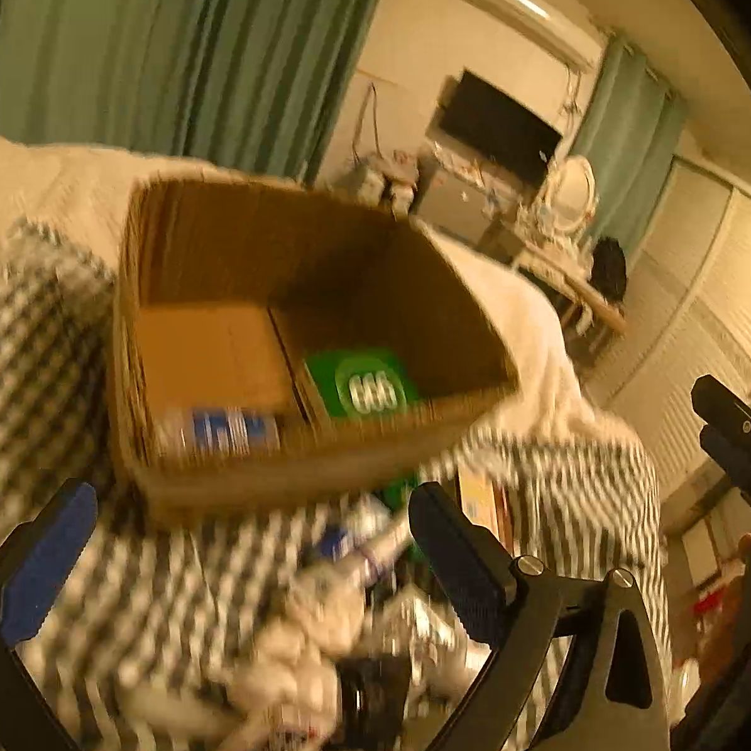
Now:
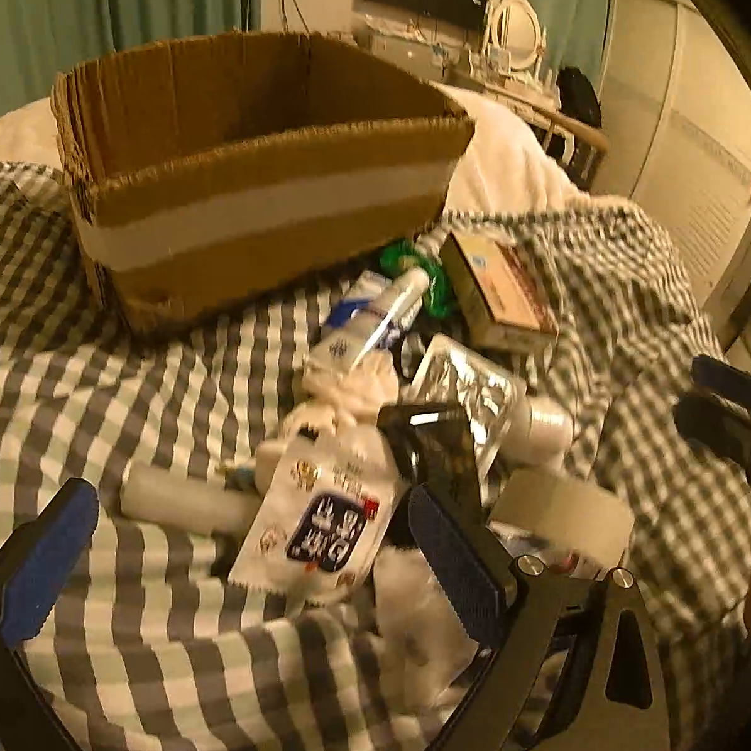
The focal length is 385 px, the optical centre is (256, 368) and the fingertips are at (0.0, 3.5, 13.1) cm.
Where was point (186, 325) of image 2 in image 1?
[193, 522]
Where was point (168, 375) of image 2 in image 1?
[169, 581]
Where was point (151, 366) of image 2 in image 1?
[153, 563]
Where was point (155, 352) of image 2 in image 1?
[158, 543]
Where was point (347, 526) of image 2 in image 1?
[292, 747]
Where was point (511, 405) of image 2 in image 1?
[451, 653]
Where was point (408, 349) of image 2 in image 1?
[382, 584]
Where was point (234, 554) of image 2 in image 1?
out of view
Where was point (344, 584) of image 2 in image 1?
out of view
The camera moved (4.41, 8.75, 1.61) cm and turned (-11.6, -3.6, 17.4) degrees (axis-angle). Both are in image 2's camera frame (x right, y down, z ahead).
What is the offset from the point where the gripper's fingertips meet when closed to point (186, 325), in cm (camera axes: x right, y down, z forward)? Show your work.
Same point in image 1: (193, 522)
Lens distortion: too large to triangulate
Depth by eye ≈ 24.7 cm
Right of the camera = (x - centre x) × depth / focal length = (186 - 256) × 24.7 / 385 = -4.5 cm
Down from the camera = (y - centre y) × depth / focal length = (325 - 368) × 24.7 / 385 = -2.8 cm
Offset = (right, down, depth) - fingertips = (-4.5, -2.8, 24.7) - (0.0, 3.5, 13.1) = (-4.5, -6.3, 11.6) cm
Between the fingers? no
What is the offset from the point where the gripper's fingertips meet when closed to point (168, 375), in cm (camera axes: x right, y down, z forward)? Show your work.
Same point in image 1: (169, 581)
Lens distortion: too large to triangulate
Depth by eye ≈ 20.9 cm
Right of the camera = (x - centre x) × depth / focal length = (168 - 256) × 20.9 / 385 = -4.8 cm
Down from the camera = (y - centre y) × depth / focal length = (375 - 368) × 20.9 / 385 = 0.4 cm
Offset = (right, down, depth) - fingertips = (-4.8, 0.4, 20.9) - (0.0, 3.5, 13.1) = (-4.8, -3.1, 7.8) cm
Between the fingers? no
